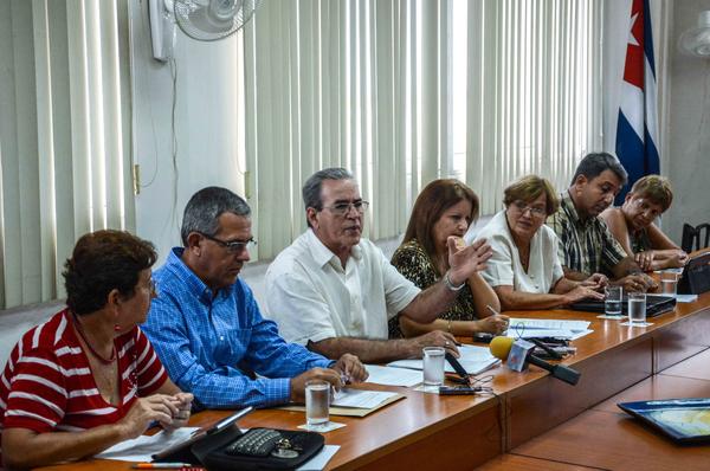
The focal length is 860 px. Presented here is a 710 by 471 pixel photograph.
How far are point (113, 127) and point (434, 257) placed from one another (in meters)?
1.31

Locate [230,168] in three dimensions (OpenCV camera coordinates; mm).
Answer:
(-520, -278, 3562)

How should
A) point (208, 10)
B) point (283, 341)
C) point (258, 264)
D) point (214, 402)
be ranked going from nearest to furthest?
point (214, 402) → point (283, 341) → point (208, 10) → point (258, 264)

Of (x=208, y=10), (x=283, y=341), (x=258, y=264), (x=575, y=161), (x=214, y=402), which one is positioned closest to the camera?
(x=214, y=402)

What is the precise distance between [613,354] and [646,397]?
0.17 meters

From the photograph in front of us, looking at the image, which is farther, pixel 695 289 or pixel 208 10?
pixel 695 289

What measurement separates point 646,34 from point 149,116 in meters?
5.33

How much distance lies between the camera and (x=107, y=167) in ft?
9.87

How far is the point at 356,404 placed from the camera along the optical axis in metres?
2.12

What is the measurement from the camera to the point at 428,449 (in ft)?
6.48

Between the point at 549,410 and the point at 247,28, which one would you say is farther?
the point at 247,28

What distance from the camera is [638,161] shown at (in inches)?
289

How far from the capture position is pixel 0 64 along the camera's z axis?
262 centimetres

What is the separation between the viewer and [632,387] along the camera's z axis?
2.85 meters

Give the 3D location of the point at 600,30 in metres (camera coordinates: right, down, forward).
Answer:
(2.03, -1.70, 7.07)

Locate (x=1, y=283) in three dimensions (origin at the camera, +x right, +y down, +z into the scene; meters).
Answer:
(-1.10, 0.15, 2.66)

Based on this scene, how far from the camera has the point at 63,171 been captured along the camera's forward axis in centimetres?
286

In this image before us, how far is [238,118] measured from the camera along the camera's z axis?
358cm

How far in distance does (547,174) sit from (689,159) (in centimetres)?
243

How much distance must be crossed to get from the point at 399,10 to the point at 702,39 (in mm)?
3941

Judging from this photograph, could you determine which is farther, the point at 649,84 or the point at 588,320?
the point at 649,84

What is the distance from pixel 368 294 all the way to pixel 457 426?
1.03 meters

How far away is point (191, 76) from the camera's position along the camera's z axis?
11.0 feet
